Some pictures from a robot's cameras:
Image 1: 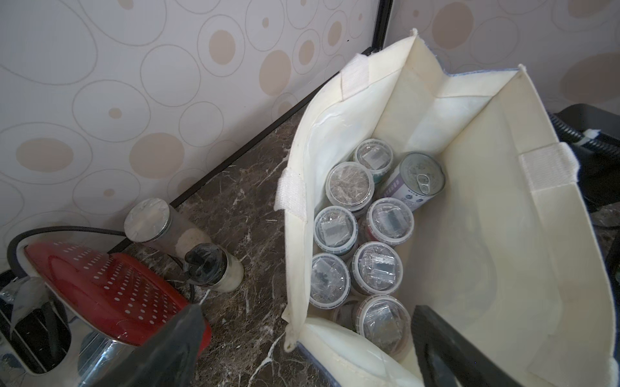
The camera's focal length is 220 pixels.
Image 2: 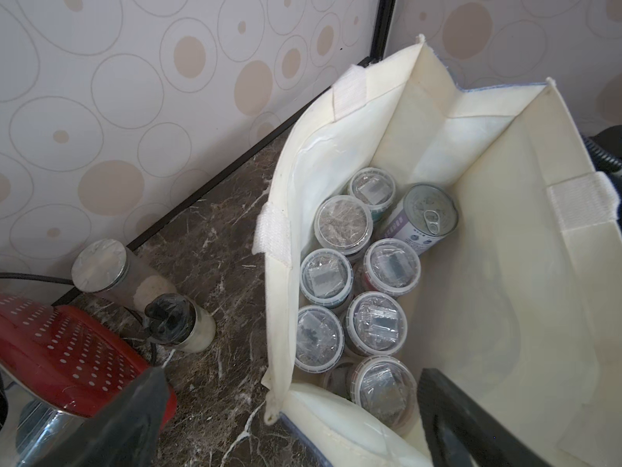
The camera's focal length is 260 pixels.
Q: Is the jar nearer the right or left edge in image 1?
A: left
